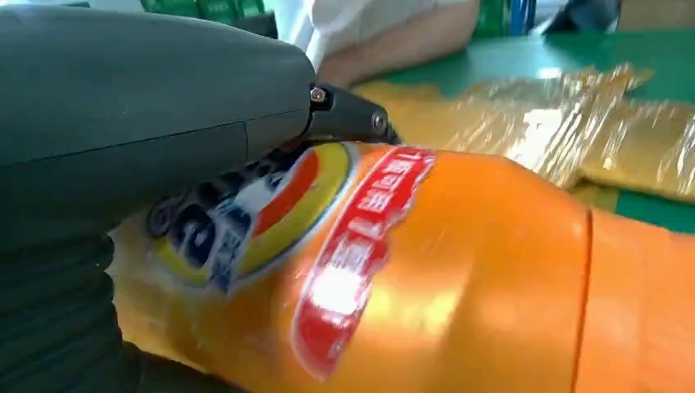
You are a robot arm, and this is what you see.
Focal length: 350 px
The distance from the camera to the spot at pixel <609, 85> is 33.7 cm.
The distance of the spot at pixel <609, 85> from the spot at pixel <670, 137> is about 13.9 cm.
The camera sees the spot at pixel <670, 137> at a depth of 22.5 cm.
